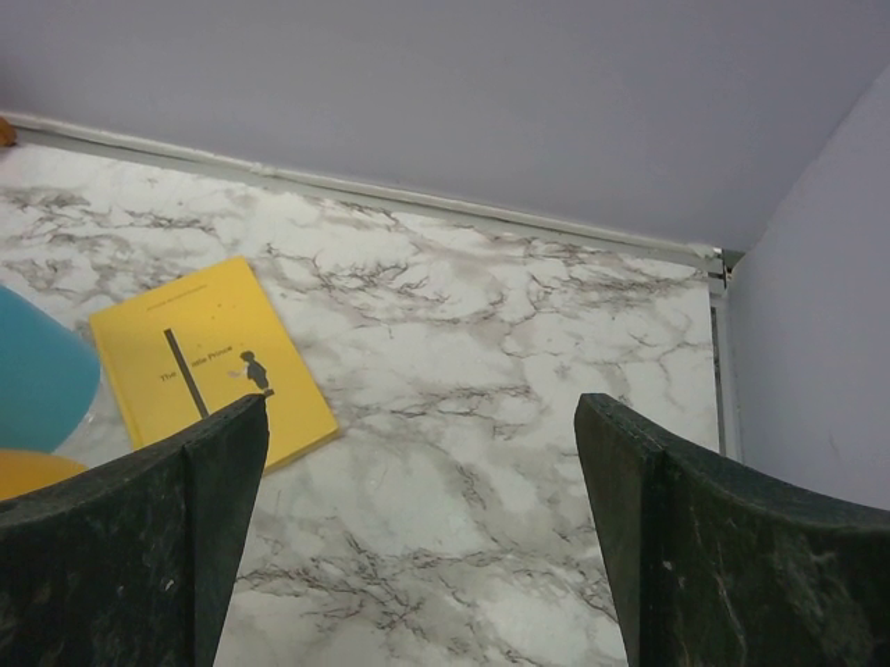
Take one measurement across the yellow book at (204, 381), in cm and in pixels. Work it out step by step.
Actual span ≈ 14.7 cm
Edges: (124, 415), (292, 345)
Span in the image = √((292 − 124)² + (415 − 345)²) = 182 px
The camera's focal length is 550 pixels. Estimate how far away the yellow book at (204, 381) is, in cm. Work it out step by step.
Distance = focal length × actual span ÷ span in the image = 550 × 14.7 ÷ 182 = 44.4 cm
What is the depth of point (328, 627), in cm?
38.6
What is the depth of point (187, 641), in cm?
9.9
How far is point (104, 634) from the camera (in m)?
0.076
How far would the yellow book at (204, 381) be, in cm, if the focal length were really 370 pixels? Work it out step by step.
Distance = focal length × actual span ÷ span in the image = 370 × 14.7 ÷ 182 = 29.9 cm
